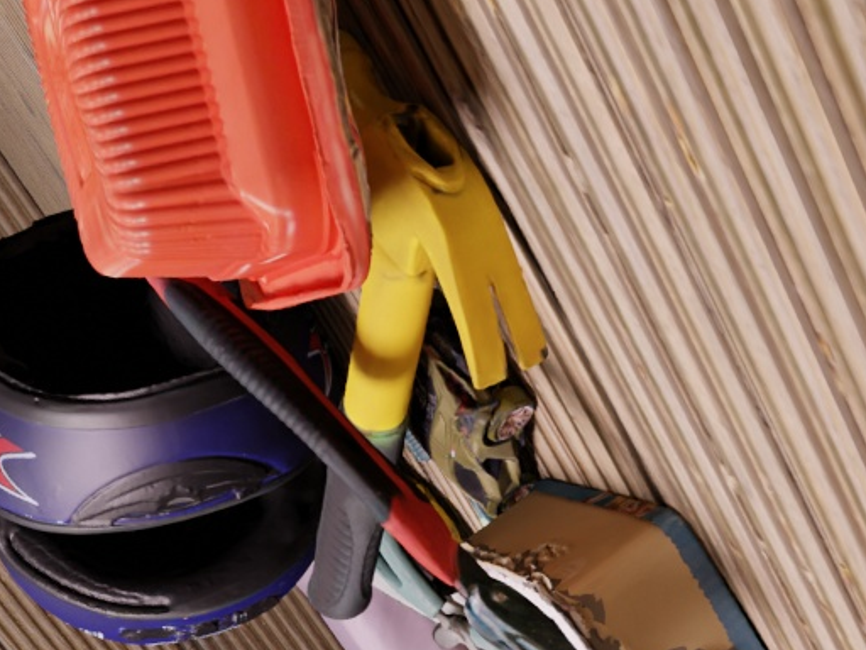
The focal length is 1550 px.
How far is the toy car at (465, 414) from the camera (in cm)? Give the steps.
Edges: (439, 292), (482, 524)
Physical span: about 10.4 cm
Span in pixels = sqrt((482 - 439)^2 + (524 - 292)^2) = 236 px
Depth = focal length * physical span / span in pixels = 1550 * 10.4 / 236 = 68.3 cm
